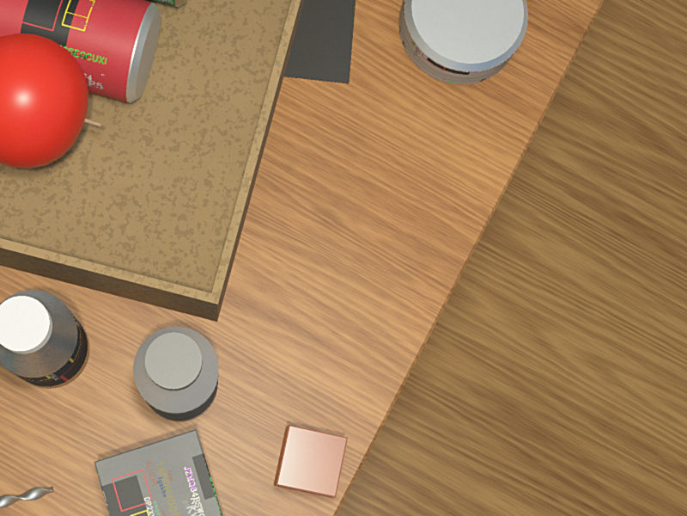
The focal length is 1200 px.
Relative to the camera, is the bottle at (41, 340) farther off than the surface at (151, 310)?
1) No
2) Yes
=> 1) No
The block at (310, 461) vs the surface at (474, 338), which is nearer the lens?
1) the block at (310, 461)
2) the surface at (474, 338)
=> 1) the block at (310, 461)
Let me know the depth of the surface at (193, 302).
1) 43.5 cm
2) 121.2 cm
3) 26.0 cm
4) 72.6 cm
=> 4) 72.6 cm
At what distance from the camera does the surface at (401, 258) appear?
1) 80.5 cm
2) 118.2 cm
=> 1) 80.5 cm
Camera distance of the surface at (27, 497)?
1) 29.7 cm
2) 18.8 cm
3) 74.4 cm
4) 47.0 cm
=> 3) 74.4 cm
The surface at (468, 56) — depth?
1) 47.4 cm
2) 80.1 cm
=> 2) 80.1 cm
